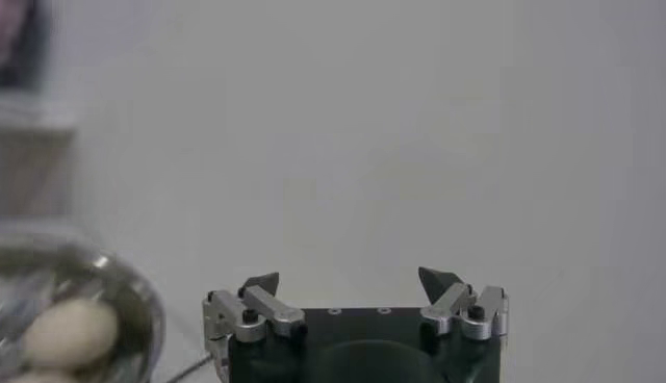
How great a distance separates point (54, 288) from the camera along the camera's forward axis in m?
0.40

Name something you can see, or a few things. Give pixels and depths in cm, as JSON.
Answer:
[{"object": "baozi", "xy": [69, 334], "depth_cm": 32.8}]

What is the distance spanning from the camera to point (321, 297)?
0.50 m

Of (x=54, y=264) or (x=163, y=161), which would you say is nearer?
(x=54, y=264)

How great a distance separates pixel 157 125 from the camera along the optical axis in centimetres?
67.9

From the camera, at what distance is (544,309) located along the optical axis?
362mm

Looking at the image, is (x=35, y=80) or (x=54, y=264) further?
(x=35, y=80)

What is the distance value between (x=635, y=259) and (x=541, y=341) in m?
0.12

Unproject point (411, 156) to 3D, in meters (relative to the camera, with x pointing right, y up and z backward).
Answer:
(0.095, 0.051, -0.429)

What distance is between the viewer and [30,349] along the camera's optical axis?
321 millimetres

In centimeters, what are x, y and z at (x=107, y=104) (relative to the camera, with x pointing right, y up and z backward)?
(-50.9, 20.8, -75.8)

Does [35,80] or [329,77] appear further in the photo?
[35,80]

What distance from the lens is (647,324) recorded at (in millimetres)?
322

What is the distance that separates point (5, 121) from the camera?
709mm

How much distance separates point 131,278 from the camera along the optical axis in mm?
384

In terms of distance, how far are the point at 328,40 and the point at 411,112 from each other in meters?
0.17

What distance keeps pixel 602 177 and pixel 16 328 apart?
619mm

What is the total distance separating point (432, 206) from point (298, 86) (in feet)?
0.87
